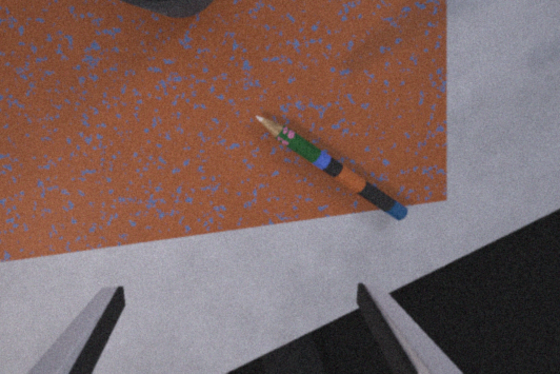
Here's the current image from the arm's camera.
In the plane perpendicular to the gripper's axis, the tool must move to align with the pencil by 64 mm to the right and 12 mm up.
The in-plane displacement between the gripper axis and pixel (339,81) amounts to 66 mm to the right and 68 mm up.
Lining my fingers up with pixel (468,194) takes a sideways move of 164 mm to the right.
